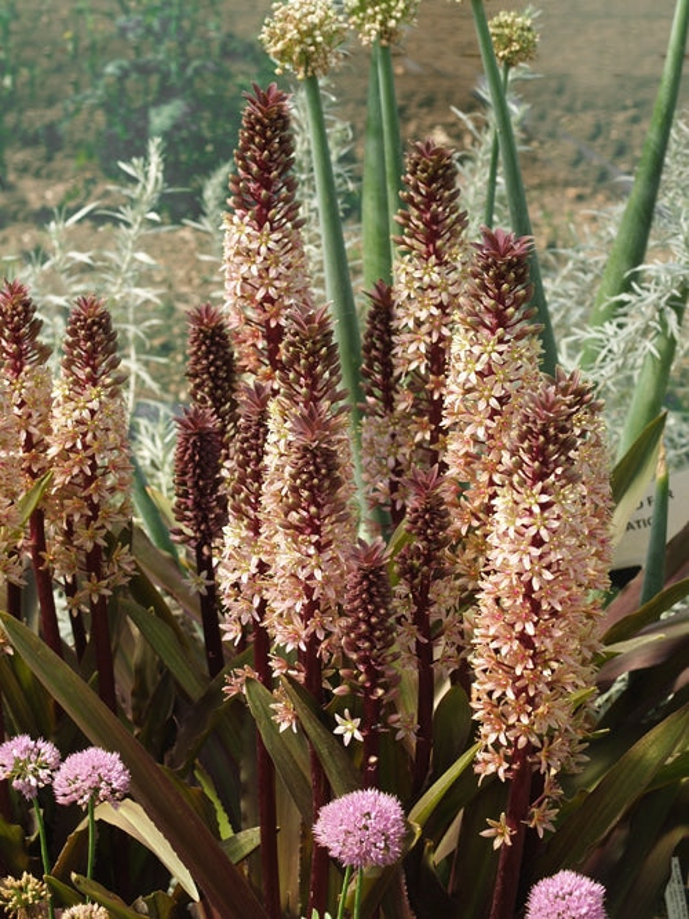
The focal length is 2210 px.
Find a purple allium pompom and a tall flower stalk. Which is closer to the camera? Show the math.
Purple allium pompom: pixel (363, 828), depth ≈ 119.9 cm
Tall flower stalk: pixel (93, 478), depth ≈ 137.8 cm
Compare the depths: 119.9 < 137.8
Closer to the camera: purple allium pompom
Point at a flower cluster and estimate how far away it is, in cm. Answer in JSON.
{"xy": [536, 597], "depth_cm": 118.9}
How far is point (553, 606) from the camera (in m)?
1.192
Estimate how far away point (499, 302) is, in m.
1.270
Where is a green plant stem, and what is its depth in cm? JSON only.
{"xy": [336, 274], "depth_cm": 177.8}
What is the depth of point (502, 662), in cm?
121.5
